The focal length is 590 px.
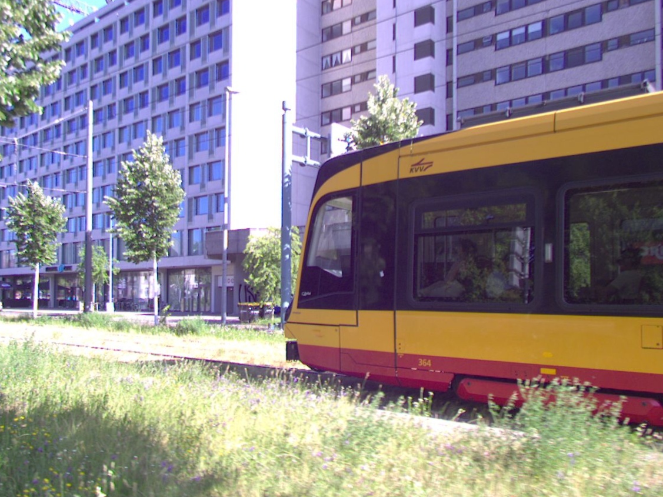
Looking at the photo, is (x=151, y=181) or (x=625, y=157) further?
(x=151, y=181)

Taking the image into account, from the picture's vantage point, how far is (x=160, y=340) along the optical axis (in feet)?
57.0

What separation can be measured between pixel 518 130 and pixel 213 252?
41.1 meters

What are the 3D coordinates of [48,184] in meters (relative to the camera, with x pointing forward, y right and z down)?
(68.45, -34.03, -7.50)

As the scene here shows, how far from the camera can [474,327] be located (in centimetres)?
666

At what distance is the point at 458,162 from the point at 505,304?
1.69 metres

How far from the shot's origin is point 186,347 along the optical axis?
14.2 meters

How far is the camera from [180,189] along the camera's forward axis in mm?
22436

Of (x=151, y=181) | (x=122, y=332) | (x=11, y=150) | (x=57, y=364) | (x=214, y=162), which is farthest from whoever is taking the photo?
(x=11, y=150)

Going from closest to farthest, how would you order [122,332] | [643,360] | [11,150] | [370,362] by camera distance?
[643,360]
[370,362]
[122,332]
[11,150]

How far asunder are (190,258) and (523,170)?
47947mm

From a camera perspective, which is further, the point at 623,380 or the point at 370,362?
the point at 370,362

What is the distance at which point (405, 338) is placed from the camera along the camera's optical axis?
23.4ft

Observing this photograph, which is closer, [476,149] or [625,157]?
[625,157]

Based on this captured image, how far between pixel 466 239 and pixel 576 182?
124 cm

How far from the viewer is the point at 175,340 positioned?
57.2ft

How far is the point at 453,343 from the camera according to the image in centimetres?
679

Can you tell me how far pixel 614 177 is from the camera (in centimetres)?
599

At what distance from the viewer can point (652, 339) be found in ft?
18.5

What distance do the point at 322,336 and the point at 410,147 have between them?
8.68ft

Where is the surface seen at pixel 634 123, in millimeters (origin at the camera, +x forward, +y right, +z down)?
(5924, 2874, -1145)

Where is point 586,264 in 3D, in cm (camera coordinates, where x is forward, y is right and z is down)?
(624, 259, 16)

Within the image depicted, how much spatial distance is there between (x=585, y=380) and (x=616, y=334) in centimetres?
53
